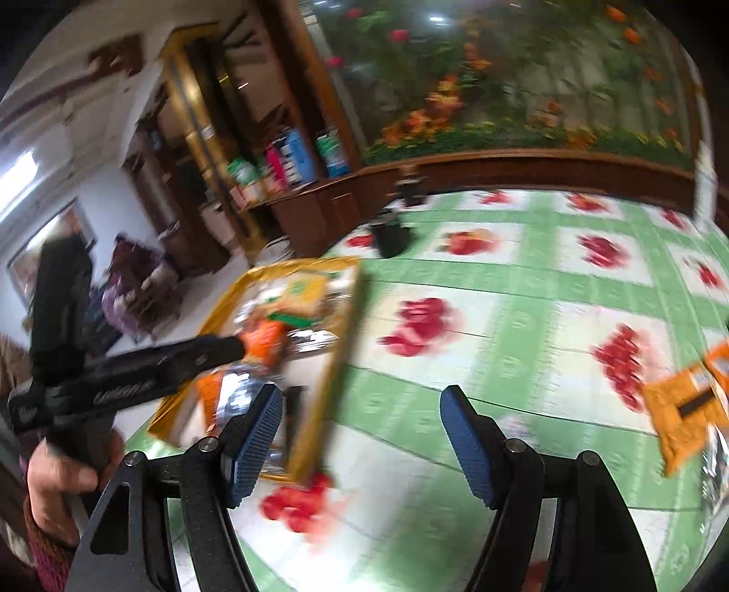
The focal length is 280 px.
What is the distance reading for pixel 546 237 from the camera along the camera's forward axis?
1.094 ft

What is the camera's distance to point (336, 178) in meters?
1.426

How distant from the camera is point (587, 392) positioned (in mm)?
158

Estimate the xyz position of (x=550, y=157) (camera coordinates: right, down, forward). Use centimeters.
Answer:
(77.9, -64.2, 81.0)

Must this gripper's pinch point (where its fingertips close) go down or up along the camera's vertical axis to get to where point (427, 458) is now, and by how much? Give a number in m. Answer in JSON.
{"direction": "down", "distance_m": 0.066}

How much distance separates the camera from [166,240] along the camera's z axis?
11.719 feet

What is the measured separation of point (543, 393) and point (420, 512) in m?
0.127

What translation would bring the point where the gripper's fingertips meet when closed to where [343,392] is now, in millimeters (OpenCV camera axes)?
(-16, 36, 123)

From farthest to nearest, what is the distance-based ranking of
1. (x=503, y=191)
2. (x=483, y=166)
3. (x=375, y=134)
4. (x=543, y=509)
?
(x=375, y=134) > (x=483, y=166) > (x=503, y=191) > (x=543, y=509)

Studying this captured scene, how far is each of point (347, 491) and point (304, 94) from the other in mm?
1794

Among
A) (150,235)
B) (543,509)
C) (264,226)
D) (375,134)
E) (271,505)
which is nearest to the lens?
(543,509)

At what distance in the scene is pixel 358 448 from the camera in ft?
0.661

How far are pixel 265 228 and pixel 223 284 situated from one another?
4.083 feet

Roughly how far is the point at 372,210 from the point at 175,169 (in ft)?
10.264

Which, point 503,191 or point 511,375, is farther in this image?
point 503,191

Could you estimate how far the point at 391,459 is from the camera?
0.186 metres

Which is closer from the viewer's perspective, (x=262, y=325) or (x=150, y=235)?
(x=262, y=325)

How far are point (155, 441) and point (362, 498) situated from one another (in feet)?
0.912

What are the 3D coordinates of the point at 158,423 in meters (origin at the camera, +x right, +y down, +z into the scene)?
(-0.219, 0.119, 0.229)

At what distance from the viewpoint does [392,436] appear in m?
0.201

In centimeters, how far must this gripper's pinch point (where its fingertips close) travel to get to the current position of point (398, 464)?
9.3

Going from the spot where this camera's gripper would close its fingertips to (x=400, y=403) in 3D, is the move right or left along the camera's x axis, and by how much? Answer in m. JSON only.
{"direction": "right", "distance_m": 0.032}

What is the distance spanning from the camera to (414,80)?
36.78 inches

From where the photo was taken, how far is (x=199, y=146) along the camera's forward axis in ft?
5.579

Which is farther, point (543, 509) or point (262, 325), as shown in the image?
point (262, 325)

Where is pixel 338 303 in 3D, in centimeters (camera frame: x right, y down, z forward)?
(-2.5, -1.3, 33.0)

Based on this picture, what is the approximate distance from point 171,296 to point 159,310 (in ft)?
0.959
